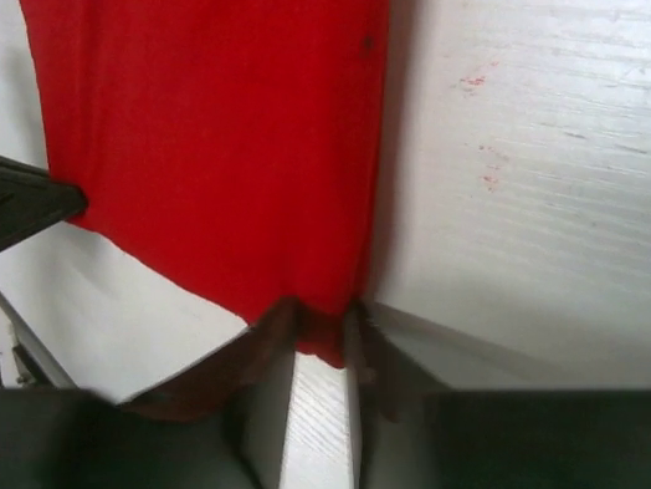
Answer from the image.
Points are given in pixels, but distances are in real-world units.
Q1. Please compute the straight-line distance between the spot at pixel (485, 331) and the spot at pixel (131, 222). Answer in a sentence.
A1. From the spot at pixel (485, 331) to the spot at pixel (131, 222) it is 18.4 centimeters.

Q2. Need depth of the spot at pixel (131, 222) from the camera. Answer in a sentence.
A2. The estimated depth of the spot at pixel (131, 222) from the camera is 24.0 centimeters.

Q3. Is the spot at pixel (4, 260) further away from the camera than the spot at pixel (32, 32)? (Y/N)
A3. Y

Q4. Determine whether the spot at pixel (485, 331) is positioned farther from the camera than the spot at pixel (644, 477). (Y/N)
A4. Y

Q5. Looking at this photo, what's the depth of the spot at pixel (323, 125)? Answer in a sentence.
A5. The spot at pixel (323, 125) lies at roughly 13.1 centimeters from the camera.

